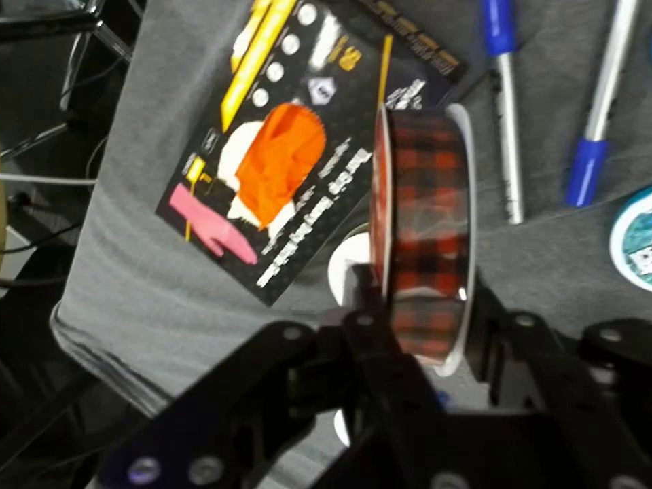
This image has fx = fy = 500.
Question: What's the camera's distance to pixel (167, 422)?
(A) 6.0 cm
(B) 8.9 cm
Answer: (B)

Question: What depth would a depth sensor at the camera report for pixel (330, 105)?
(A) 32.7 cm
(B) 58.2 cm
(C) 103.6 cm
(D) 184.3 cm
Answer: (A)

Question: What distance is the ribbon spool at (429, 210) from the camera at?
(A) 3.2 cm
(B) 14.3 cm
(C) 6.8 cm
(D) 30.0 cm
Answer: (B)

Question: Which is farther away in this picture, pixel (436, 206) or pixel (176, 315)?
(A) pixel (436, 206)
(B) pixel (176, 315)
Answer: (B)

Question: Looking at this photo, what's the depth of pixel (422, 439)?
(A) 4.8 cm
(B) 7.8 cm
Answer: (B)

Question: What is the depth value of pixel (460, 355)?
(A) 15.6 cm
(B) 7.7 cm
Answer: (A)

